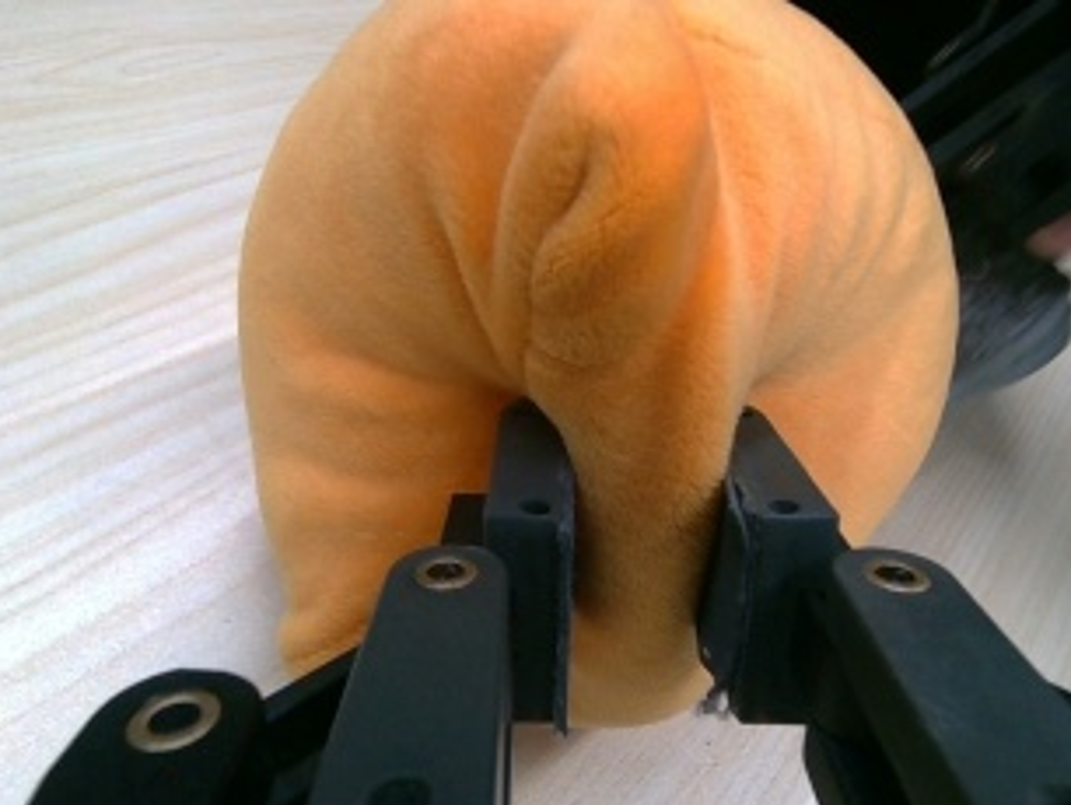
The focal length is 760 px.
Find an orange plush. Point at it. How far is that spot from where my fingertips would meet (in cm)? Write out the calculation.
Where the fingertips would meet: at (629, 463), depth ≈ 11.2 cm
Orange plush: at (600, 218), depth ≈ 7.1 cm
Forward = object depth - fingertip depth = 7.1 - 11.2 = -4.1 cm
Right of the fingertips ≈ -0.7 cm
Down from the fingertips ≈ -2.5 cm
Straight-line distance = √(forward² + right² + down²) = √((-4.1)² + (-0.7)² + (-2.5)²) = 4.9 cm
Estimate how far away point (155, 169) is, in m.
0.221
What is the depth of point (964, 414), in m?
0.254
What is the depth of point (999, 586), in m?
0.205
